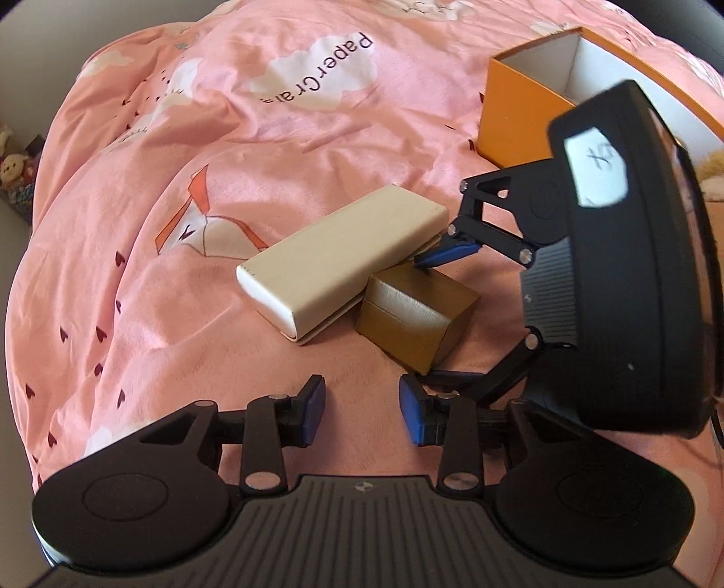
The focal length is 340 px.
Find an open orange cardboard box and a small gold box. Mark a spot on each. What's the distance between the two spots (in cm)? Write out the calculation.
Open orange cardboard box: pixel (520, 104), depth: about 20.8 cm
Small gold box: pixel (416, 316), depth: about 17.2 cm
Offset across the image: about 18.6 cm
Depth offset = 20.8 - 17.2 = 3.6 cm
Total distance = sqrt(offset across the image^2 + depth offset^2) = sqrt(18.6^2 + 3.6^2) = 18.9 cm
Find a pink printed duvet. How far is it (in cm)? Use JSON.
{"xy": [226, 135], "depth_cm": 30.5}
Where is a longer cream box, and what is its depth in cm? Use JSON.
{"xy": [343, 260], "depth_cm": 18.9}
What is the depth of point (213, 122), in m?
0.302
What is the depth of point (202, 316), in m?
0.176
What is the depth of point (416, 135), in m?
0.316
